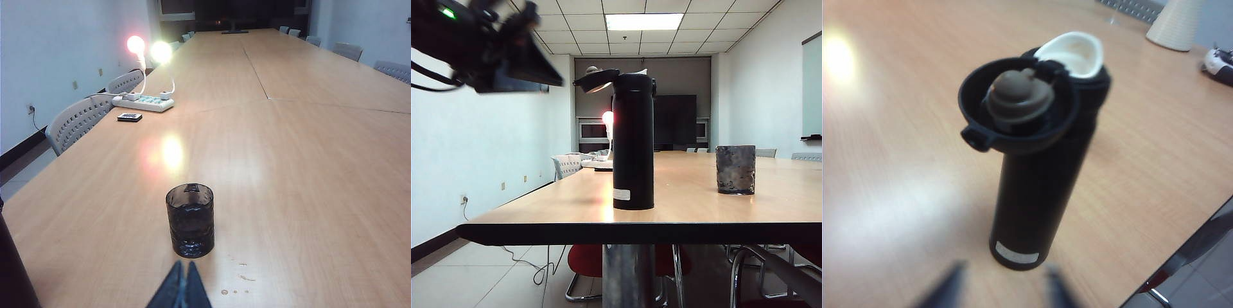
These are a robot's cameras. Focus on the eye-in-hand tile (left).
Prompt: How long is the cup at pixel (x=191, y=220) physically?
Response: End to end, the cup at pixel (x=191, y=220) spans about 12 centimetres.

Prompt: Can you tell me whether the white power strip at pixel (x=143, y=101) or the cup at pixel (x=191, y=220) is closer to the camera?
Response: Between the cup at pixel (x=191, y=220) and the white power strip at pixel (x=143, y=101), the nearer to the camera turns out to be the cup.

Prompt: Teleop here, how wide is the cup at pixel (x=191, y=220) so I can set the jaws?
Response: The cup at pixel (x=191, y=220) measures 7 centimetres across.

